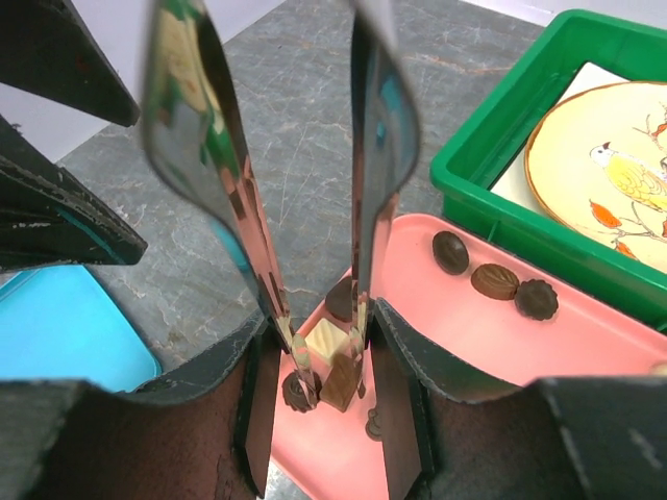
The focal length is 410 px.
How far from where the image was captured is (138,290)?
356 millimetres

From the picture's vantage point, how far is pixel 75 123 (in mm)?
473

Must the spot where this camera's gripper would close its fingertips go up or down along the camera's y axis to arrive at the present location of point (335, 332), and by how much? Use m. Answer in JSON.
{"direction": "down", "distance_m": 0.039}

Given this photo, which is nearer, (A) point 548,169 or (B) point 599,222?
(B) point 599,222

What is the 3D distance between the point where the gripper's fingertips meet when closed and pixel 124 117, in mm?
154

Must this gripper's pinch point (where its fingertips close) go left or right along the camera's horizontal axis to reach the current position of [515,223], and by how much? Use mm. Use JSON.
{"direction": "right", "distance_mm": 128}

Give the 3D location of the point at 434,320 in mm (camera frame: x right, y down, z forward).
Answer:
(77, 52, 306)

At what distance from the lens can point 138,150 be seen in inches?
17.73

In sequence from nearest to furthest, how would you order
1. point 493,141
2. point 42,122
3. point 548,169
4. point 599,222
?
1. point 599,222
2. point 548,169
3. point 493,141
4. point 42,122

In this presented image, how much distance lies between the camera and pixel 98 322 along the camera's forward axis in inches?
13.43

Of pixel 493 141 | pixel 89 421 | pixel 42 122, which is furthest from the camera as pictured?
pixel 42 122

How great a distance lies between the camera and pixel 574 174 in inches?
12.92

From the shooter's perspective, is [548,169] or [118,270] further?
[118,270]

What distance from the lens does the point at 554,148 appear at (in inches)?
13.21

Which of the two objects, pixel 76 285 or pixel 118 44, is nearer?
pixel 76 285

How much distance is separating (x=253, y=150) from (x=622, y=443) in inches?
16.74

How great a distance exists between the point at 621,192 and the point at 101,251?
35.7 cm

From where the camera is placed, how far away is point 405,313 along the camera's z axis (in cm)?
31.1

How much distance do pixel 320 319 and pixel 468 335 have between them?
11.0 cm

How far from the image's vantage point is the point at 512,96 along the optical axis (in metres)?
0.35

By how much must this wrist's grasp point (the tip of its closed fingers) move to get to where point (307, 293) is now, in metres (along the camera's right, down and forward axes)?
(-0.018, 0.014, 0.185)

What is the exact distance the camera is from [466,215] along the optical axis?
0.32m

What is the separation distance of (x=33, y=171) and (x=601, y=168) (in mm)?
377

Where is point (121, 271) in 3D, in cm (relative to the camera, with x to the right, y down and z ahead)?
(-19.1, 1.9, 36.9)

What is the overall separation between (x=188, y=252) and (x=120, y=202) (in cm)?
10.8

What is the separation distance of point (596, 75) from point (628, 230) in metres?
0.17

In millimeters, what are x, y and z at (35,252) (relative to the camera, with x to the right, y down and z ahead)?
(-105, 1, 144)
